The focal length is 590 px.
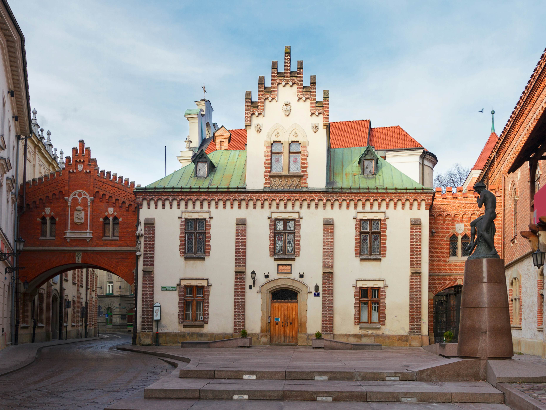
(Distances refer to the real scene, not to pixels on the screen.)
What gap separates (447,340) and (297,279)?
26.7 feet

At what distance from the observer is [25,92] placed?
27.8 meters

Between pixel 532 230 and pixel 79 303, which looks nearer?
pixel 532 230

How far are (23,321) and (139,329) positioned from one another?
751 cm

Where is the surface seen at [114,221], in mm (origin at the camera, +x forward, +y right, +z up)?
(33150, -8897, -906)

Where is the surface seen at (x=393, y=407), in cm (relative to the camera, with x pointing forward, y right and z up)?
(1153, 234, -393)

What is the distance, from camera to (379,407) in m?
11.6

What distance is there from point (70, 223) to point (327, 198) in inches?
567

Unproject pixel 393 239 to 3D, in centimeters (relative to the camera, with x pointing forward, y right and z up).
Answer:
(3047, 619, -178)

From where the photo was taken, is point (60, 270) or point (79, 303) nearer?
point (60, 270)

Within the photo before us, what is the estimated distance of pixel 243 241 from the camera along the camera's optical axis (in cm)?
3079

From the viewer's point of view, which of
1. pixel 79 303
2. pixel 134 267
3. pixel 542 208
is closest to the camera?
pixel 542 208

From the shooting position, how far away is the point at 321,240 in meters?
30.6

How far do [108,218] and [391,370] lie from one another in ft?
74.5

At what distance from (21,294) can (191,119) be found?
25449mm

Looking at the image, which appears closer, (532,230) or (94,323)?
(532,230)

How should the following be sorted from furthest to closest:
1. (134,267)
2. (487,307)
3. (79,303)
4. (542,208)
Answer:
(79,303) > (134,267) > (542,208) > (487,307)

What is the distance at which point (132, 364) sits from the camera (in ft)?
69.7

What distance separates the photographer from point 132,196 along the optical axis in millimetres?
32971

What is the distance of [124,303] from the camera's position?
71.3 metres

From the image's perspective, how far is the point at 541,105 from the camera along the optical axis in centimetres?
2084

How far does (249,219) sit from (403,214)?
8001 millimetres

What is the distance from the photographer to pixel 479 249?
49.7 ft
